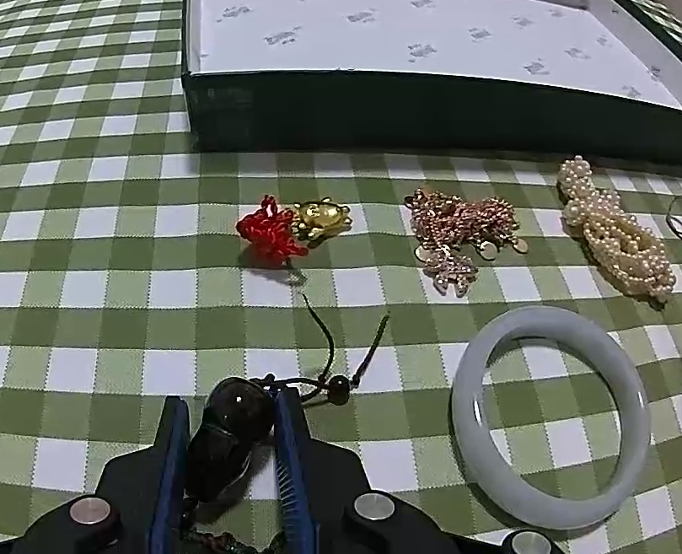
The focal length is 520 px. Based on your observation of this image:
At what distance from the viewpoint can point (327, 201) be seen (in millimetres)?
178

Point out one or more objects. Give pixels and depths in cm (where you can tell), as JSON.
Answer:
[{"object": "rose-gold chain", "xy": [459, 228]}, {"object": "red-knot gold charm", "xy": [303, 228], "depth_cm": 17.0}, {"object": "dark bead pendant", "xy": [222, 452], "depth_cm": 11.1}, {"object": "white jade bangle", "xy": [551, 418]}, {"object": "green box lid", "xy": [463, 119], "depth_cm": 20.0}]

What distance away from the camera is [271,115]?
0.184 m

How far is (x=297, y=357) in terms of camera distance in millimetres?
145

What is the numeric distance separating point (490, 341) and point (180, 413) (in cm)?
9.1

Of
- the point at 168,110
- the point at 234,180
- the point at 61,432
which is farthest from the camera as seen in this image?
the point at 168,110

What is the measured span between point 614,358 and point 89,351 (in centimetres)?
16.5

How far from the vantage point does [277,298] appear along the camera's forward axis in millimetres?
157

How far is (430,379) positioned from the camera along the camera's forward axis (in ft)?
0.483

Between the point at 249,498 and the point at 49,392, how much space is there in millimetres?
64

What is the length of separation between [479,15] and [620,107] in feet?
0.501

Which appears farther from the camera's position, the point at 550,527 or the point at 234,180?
the point at 234,180

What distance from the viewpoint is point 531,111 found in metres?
0.202

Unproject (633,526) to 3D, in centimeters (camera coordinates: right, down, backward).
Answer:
(9.3, 7.3, -12.6)

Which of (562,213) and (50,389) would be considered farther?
(562,213)

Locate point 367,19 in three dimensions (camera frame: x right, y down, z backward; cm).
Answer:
(2.2, -15.3, -28.3)

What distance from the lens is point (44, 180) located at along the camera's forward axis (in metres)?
0.174

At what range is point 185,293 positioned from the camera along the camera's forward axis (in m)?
0.153
